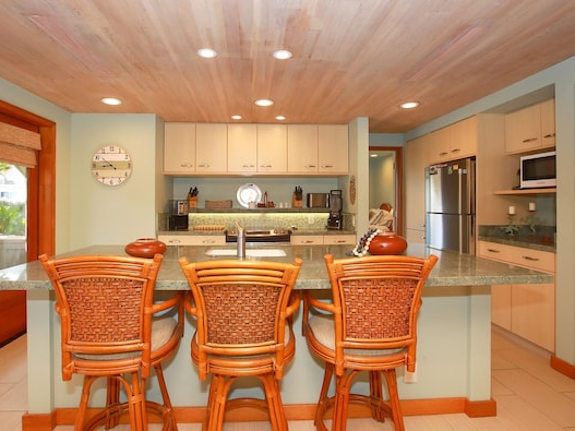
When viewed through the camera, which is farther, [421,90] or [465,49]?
[421,90]

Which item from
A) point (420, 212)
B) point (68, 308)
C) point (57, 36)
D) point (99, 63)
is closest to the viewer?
point (68, 308)

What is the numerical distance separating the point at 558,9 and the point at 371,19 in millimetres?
966

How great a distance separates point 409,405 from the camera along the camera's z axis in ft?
7.10

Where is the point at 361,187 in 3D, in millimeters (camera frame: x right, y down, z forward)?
(853, -329, 4413)

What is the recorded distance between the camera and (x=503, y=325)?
361 centimetres

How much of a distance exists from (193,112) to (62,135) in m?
1.41

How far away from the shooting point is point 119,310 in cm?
144

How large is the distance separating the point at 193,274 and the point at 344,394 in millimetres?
842

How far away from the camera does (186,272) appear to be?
4.45ft

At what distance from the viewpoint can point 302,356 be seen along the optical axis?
207cm

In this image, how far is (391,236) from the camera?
2.01m

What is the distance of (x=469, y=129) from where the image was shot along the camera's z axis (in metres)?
3.94

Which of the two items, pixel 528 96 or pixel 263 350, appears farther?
pixel 528 96

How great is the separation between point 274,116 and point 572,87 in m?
2.63

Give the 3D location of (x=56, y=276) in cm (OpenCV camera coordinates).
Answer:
(-88, 23, 138)

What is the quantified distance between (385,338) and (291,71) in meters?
2.09

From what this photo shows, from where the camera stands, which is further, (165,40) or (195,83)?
(195,83)

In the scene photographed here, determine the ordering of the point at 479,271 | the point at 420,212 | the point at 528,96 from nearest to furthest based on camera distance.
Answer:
the point at 479,271 → the point at 528,96 → the point at 420,212

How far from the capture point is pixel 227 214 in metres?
4.97

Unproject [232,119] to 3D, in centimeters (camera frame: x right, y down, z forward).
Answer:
(-65, -113, 440)

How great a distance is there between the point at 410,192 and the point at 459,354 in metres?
3.34

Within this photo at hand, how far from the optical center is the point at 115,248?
2.60m
